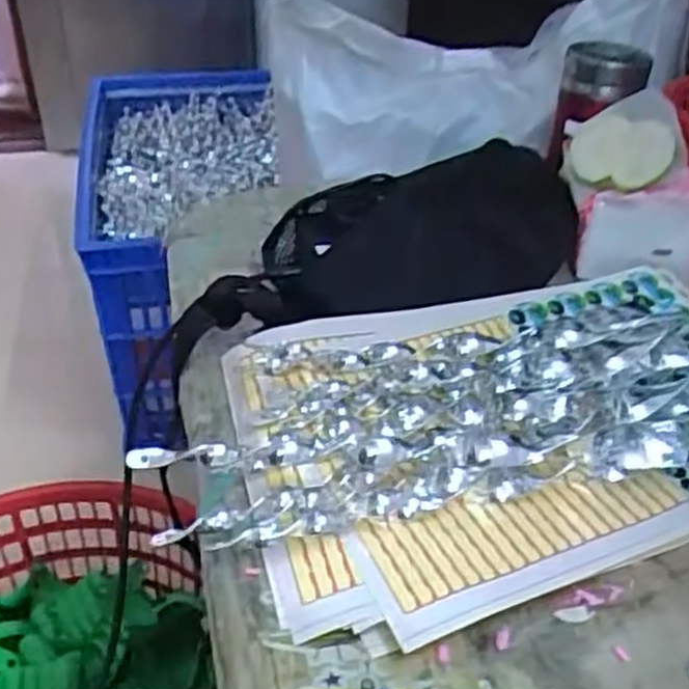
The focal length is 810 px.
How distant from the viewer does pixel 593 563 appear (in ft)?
1.334

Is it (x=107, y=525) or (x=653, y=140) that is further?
(x=107, y=525)

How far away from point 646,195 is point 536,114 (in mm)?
254

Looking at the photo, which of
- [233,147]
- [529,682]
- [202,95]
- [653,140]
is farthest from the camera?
[202,95]

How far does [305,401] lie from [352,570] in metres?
0.117

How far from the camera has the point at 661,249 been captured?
637 millimetres

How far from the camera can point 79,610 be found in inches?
37.84

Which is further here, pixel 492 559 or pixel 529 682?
pixel 492 559

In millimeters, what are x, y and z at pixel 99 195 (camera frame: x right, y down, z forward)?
(-410, -249, 1352)

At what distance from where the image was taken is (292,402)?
1.580ft

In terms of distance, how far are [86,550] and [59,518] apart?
0.059m

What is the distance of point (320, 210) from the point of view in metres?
0.630

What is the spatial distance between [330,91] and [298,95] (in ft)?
0.111

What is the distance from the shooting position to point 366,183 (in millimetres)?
633

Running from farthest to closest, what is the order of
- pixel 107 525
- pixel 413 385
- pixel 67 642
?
pixel 107 525 → pixel 67 642 → pixel 413 385

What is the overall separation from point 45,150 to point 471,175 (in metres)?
2.128

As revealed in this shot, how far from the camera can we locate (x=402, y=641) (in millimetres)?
373

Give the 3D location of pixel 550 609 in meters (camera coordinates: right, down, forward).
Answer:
(0.100, 0.129, 0.391)

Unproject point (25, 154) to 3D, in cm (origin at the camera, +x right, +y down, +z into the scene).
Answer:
(-96.7, -57.8, 245.9)

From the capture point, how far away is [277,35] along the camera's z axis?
83.1 centimetres

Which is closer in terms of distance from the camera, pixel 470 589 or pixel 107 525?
pixel 470 589

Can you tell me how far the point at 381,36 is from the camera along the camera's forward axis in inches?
33.36

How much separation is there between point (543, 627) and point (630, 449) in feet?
0.335
